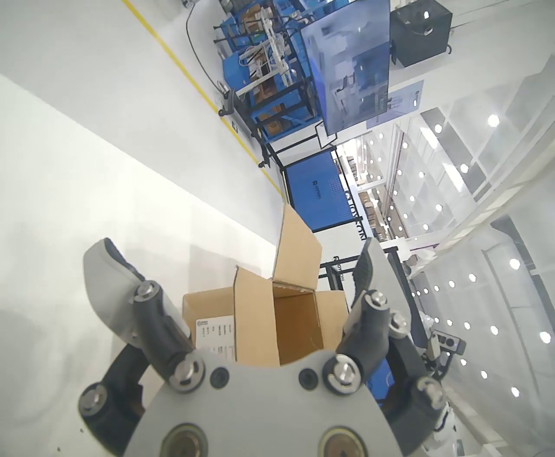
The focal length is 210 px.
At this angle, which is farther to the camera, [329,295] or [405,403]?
[329,295]

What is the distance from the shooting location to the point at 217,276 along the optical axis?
431 mm

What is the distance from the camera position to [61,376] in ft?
0.55

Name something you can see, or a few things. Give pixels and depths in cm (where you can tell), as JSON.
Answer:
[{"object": "box", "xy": [299, 320], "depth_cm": 53.6}, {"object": "table", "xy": [79, 190], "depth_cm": 23.1}, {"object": "label", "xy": [214, 334]}]

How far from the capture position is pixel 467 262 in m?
5.03

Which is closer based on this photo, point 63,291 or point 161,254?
point 63,291

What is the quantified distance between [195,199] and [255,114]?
267.6 centimetres

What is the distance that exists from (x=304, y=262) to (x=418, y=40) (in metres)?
3.76

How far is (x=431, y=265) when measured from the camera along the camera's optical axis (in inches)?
216.35

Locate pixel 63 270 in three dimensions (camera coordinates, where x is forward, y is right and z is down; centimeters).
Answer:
(19.7, -20.3, 3.8)

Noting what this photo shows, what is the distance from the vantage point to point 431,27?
2.29 m

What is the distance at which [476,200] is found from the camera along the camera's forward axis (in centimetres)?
447.7

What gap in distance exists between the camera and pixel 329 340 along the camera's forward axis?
511 millimetres

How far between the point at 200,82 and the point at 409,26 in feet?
8.97

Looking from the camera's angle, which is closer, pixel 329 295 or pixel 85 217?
pixel 85 217

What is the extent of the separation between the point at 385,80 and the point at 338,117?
57.7 centimetres

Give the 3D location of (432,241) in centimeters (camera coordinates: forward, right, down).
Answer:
(552.9, 458.7, 25.1)

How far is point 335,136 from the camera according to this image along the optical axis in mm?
2976
